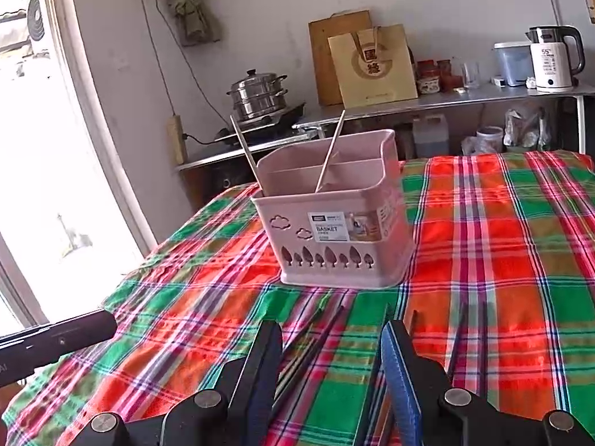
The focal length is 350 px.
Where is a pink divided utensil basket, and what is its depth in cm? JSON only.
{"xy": [345, 234], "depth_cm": 34.3}
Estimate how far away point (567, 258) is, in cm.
30.2
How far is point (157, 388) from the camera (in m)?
0.299
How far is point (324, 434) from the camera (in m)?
0.225
